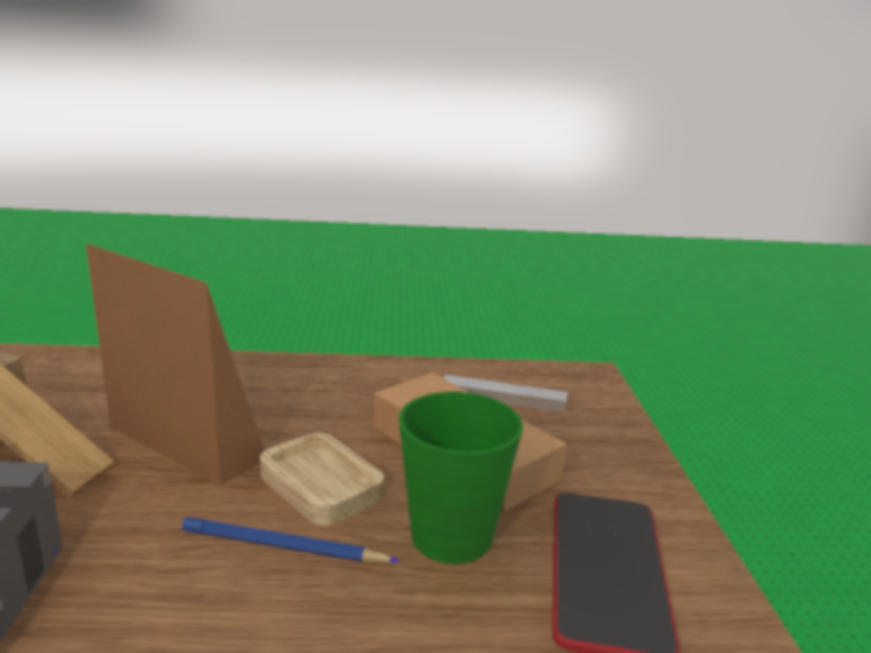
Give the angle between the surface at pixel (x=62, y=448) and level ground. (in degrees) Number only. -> 34
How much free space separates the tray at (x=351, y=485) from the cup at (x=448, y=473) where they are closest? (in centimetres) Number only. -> 3.3
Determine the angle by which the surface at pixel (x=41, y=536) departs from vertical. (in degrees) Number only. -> 0
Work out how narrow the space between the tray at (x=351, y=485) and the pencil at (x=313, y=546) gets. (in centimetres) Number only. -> 2.3
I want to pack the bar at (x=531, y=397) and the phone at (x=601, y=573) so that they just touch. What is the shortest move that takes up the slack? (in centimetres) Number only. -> 13.9
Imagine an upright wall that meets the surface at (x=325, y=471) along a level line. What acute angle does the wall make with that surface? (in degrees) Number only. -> 90
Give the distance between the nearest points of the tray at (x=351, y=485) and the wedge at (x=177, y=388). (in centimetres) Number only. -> 0.9
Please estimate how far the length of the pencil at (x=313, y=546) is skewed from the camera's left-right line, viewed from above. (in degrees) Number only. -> 11
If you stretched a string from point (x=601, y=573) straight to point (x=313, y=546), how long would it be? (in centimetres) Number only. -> 18.5
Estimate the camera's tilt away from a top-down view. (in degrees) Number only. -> 68
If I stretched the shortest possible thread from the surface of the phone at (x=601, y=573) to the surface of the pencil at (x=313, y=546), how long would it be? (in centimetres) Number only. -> 9.8
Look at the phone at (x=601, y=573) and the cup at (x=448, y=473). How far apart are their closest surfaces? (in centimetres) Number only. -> 4.0
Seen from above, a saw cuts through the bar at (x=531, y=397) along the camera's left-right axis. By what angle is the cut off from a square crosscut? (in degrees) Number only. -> 79
